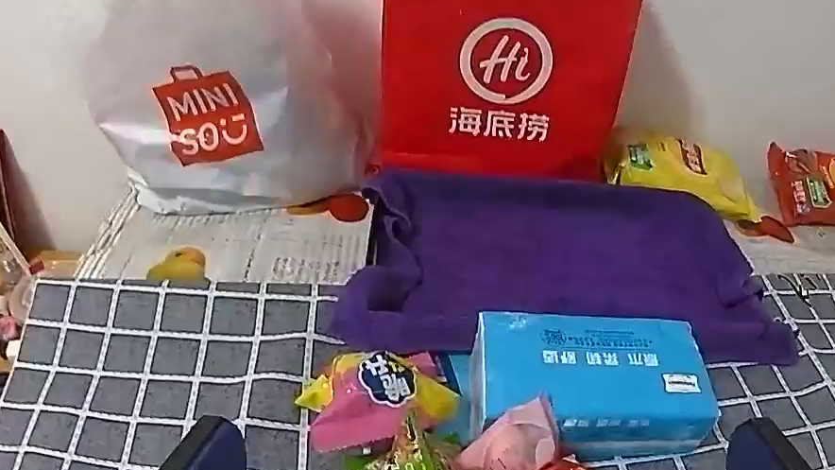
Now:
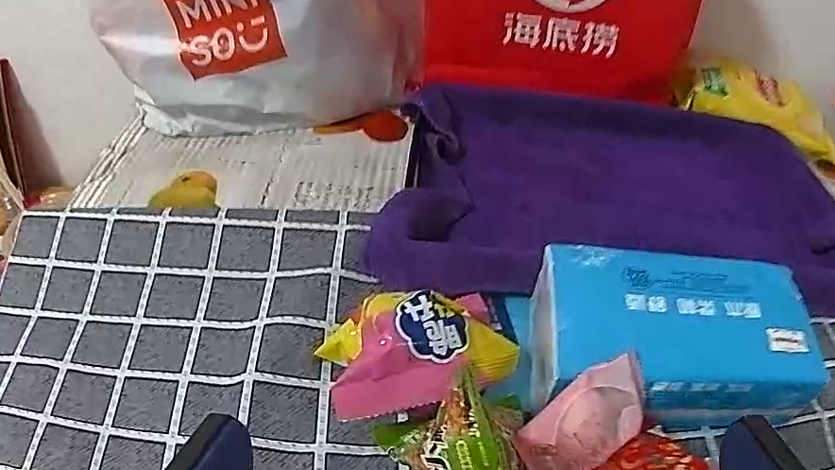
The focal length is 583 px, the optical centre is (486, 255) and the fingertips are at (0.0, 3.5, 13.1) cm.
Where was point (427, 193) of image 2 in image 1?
[383, 270]
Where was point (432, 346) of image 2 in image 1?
[387, 394]
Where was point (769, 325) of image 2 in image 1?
[665, 371]
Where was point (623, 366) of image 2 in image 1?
[538, 407]
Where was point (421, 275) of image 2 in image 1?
[379, 338]
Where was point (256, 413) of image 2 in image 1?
[248, 451]
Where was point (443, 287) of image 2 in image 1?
[396, 348]
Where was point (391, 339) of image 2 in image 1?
[355, 389]
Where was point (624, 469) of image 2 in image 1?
out of view
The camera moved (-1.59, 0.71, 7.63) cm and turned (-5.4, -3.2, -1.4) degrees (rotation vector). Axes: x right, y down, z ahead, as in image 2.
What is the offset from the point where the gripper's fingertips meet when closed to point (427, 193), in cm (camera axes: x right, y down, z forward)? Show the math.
In image 1: (383, 270)
Lens distortion: small
Corrected for the turn = (383, 270) rotated by (5.4, 3.2, 1.4) degrees = (416, 213)
Parallax in y = 213 − 193 = 20 px
Pixels from centre = 213 − 255 = -42 px
Depth = (focal length × move down − pixels from centre × move ahead) / parallax = (583 × 0.71 − (-42) × 7.63) / 20 = (413.93 − (-320.46)) / 20 = 734.39 / 20 = 36.7 cm
Right of the camera = (x − centre x) × depth / focal length = (427 − 486) × 36.7 / 583 = -3.7 cm
Down from the camera = (y − centre y) × depth / focal length = (193 − 255) × 36.7 / 583 = -3.9 cm
From the fingertips = (right, down, depth) − fingertips = (-3.7, -3.9, 36.7) − (0.0, 3.5, 13.1) = (-3.7, -7.4, 23.6) cm
Would the fingertips close on that exact spot? no
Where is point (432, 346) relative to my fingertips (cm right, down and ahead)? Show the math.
In image 1: (387, 394)
Lens distortion: too large to triangulate
Depth ≈ 25.7 cm
Right of the camera = (x − centre x) × depth / focal length = (432 − 486) × 25.7 / 583 = -2.4 cm
Down from the camera = (y − centre y) × depth / focal length = (346 − 255) × 25.7 / 583 = 4.0 cm
From the fingertips = (right, down, depth) − fingertips = (-2.4, 4.0, 25.7) − (0.0, 3.5, 13.1) = (-2.4, 0.5, 12.6) cm
Would the fingertips close on that exact spot? no
